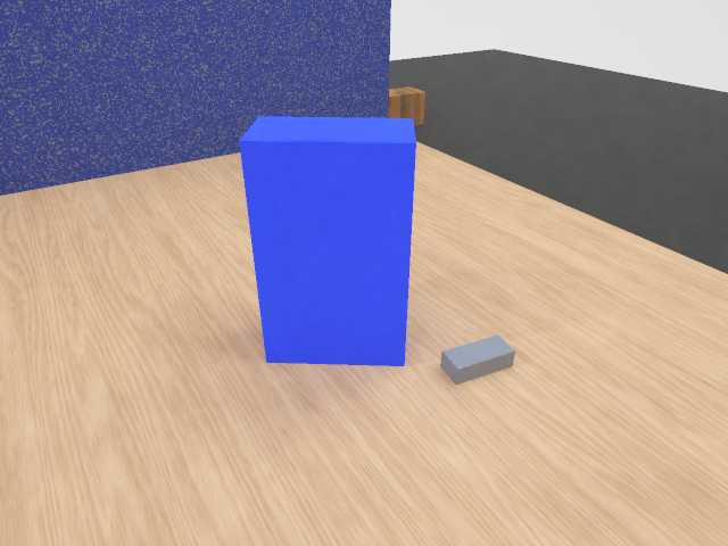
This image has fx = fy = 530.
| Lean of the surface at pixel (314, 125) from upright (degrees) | 90 |
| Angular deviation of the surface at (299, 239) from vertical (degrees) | 0 |
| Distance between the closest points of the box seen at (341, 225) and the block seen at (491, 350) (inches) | 1.0 |
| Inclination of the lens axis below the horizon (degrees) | 31 |
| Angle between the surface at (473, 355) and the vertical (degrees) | 90 |
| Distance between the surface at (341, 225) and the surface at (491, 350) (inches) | 5.8 |
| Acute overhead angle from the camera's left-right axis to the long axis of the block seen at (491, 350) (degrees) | 24 |
